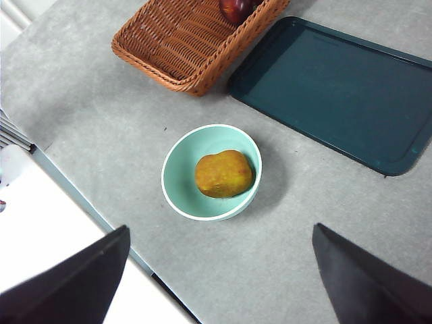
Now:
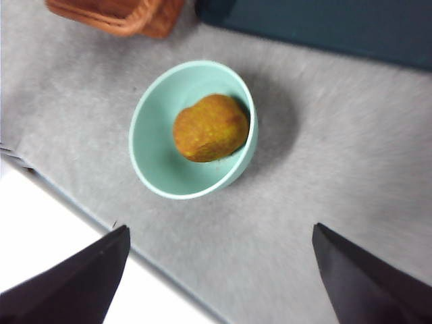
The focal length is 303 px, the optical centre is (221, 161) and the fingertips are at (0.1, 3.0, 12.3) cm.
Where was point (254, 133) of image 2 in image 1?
[258, 185]
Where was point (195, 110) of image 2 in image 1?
[217, 158]
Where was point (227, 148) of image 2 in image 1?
[233, 191]
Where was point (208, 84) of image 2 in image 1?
[229, 141]
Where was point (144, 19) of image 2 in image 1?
[192, 83]
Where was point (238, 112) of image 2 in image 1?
[247, 167]
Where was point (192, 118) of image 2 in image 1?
[213, 163]
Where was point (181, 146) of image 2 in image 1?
[200, 181]
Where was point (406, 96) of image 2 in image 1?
[363, 186]
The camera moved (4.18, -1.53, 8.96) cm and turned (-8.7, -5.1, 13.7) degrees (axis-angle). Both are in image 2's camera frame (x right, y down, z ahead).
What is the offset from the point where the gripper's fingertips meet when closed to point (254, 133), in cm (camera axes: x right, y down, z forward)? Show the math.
Same point in image 1: (258, 185)
Lens distortion: small
Without the rotation = (258, 185) rotated by (8.7, 5.1, -13.7) degrees = (285, 126)
Shift in x = 285 - 254 = 31 px
Pixels from centre = 285 - 221 = 64 px
Depth = (focal length * move right - pixels from centre * move ahead) / shift = (303 * 4.18 - 64 * 8.96) / 31 = (1266.54 - 573.44) / 31 = 693.1 / 31 = 22.4 cm
Right of the camera = (x - centre x) * depth / focal length = (254 - 221) * 22.4 / 303 = 2.4 cm
Down from the camera = (y - centre y) * depth / focal length = (133 - 161) * 22.4 / 303 = -2.1 cm
Offset = (right, down, depth) - fingertips = (2.4, -2.1, 22.4) - (0.1, 3.0, 12.3) = (2.3, -5.1, 10.1) cm
If I closed now, would that point be between the fingertips? no
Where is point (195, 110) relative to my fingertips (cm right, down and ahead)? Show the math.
Same point in image 1: (217, 158)
Lens distortion: small
Without the rotation = (217, 158) rotated by (8.7, 5.1, -13.7) degrees = (238, 110)
Shift in x = 238 - 195 = 43 px
Pixels from centre = 238 - 221 = 17 px
Depth = (focal length * move right - pixels from centre * move ahead) / shift = (303 * 4.18 - 17 * 8.96) / 43 = (1266.54 - 152.32) / 43 = 1114.22 / 43 = 25.9 cm
Right of the camera = (x - centre x) * depth / focal length = (195 - 221) * 25.9 / 303 = -2.2 cm
Down from the camera = (y - centre y) * depth / focal length = (110 - 161) * 25.9 / 303 = -4.4 cm
Offset = (right, down, depth) - fingertips = (-2.2, -4.4, 25.9) - (0.1, 3.0, 12.3) = (-2.3, -7.4, 13.6) cm
If I closed now, would that point be between the fingertips? no
